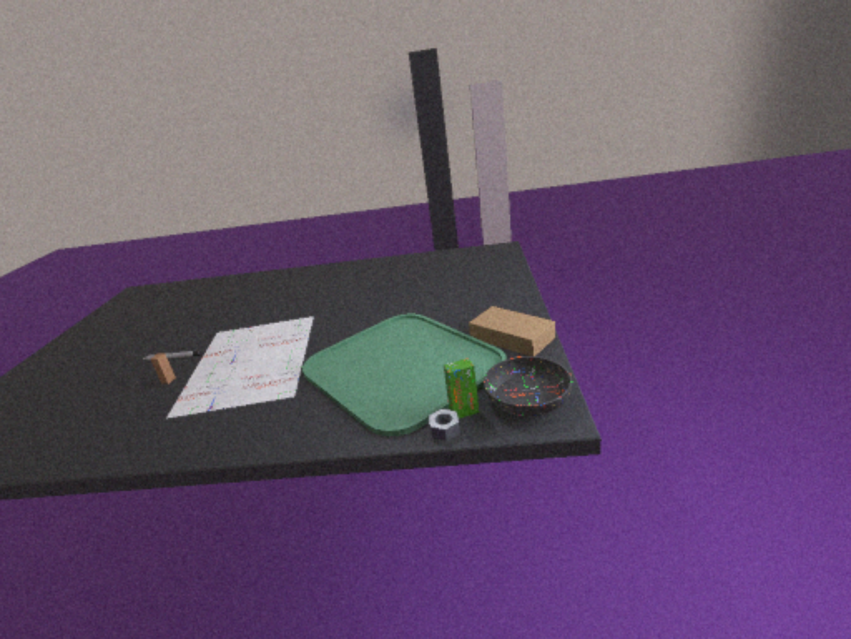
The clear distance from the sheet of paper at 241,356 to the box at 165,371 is 0.031m.
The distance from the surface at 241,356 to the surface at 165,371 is 0.133m.
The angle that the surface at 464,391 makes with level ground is 90°.
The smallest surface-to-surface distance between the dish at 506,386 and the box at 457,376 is 0.016m.
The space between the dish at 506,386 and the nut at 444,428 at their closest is 0.052m.
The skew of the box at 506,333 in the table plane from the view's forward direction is 44°.
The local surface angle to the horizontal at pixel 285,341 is 0°.
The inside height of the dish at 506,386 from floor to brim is 0.027m.
